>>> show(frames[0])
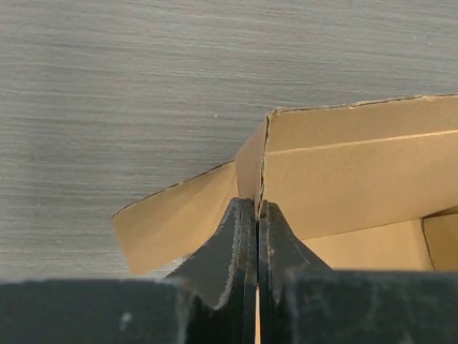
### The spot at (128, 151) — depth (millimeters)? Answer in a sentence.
From where the picture was taken, the spot at (128, 151) is about 412 mm away.

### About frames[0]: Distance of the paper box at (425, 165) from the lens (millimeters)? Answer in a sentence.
The estimated depth of the paper box at (425, 165) from the camera is 243 mm.

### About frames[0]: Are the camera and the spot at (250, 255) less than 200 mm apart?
Yep.

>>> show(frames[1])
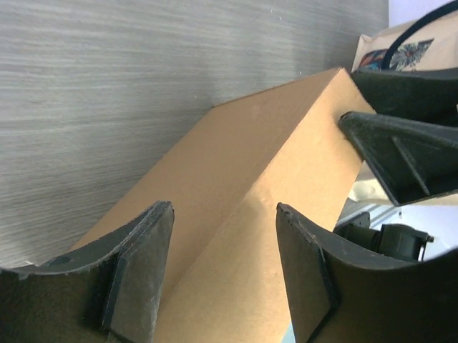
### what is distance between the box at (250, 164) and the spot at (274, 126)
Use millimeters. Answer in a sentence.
Measured point to point, the box at (250, 164) and the spot at (274, 126) are 42 mm apart.

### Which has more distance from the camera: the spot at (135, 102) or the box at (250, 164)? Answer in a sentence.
Of the box at (250, 164) and the spot at (135, 102), the more remote from the camera is the spot at (135, 102).

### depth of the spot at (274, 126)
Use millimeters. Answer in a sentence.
The image puts the spot at (274, 126) at a depth of 210 mm.

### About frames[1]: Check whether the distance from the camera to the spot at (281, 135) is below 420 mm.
Yep.

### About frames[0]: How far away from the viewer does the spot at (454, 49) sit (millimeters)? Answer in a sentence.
The image puts the spot at (454, 49) at a depth of 505 mm.

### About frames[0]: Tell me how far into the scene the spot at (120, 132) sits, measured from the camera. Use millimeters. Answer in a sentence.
Looking through the camera, the spot at (120, 132) is about 414 mm away.

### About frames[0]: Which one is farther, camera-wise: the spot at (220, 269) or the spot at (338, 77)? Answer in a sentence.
Of the pair the spot at (220, 269) and the spot at (338, 77), the one farther out is the spot at (338, 77).

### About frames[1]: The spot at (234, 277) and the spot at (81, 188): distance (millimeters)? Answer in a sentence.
Taking depth into account, the spot at (234, 277) and the spot at (81, 188) are 193 mm apart.

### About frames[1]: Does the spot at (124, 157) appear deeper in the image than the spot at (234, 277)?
Yep.

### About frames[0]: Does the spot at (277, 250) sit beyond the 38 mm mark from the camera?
Yep.

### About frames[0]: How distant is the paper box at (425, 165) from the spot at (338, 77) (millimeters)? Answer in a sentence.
The segment joining the spot at (338, 77) and the paper box at (425, 165) has a length of 247 mm.

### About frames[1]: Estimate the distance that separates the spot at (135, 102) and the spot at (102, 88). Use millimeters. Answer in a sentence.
The spot at (102, 88) lies at a distance from the spot at (135, 102) of about 35 mm.

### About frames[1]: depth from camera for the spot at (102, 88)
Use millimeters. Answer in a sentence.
Seen from the camera, the spot at (102, 88) lies at a depth of 277 mm.

